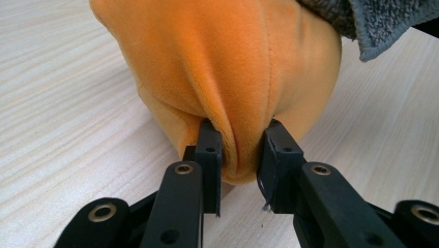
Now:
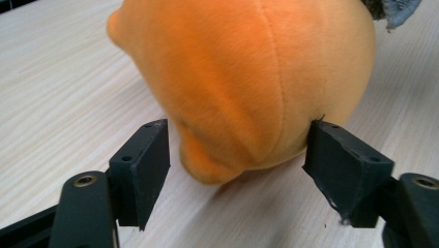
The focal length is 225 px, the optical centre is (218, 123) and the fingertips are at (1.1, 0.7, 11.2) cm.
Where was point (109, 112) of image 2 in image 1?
[73, 93]
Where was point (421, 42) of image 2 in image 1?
[370, 76]
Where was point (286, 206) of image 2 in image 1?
[233, 206]
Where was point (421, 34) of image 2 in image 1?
[372, 69]
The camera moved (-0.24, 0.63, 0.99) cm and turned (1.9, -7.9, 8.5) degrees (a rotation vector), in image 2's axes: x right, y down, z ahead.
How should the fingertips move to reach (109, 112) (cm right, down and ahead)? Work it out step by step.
Match in image 1: (73, 93)
Lens distortion: small
With the camera's turn undone = (73, 93) rotated by (-1.9, 7.9, -8.5) degrees = (112, 120)
Parallax in y = 120 - 112 = 8 px, too small to triangulate
Depth by eye ≈ 17.5 cm
Right of the camera = (x - centre x) × depth / focal length = (109 - 218) × 17.5 / 225 = -8.5 cm
Down from the camera = (y - centre y) × depth / focal length = (112 - 123) × 17.5 / 225 = -0.9 cm
Offset = (right, down, depth) - fingertips = (-8.5, -0.9, 17.5) - (1.1, 0.7, 11.2) = (-9.6, -1.6, 6.3) cm
Would closing now pinch that exact spot? no
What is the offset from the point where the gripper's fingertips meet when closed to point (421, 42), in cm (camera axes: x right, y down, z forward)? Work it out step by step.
Match in image 1: (370, 76)
Lens distortion: small
With the camera's turn undone = (370, 76) rotated by (-1.9, 7.9, -8.5) degrees = (409, 52)
Parallax in x = 409 - 421 = -12 px
Pixels from centre = 409 - 218 = 191 px
Depth = (focal length × move right - pixels from centre × move ahead) / parallax = (225 × (-0.24) - 191 × 0.99) / (-12) = (-54 - 189.09) / (-12) = -243.09 / (-12) = 20.3 cm
Right of the camera ≈ 18.5 cm
Down from the camera ≈ -7.3 cm
Offset = (right, down, depth) - fingertips = (18.5, -7.3, 20.3) - (1.1, 0.7, 11.2) = (17.4, -8.0, 9.1) cm
Would closing now pinch that exact spot? no
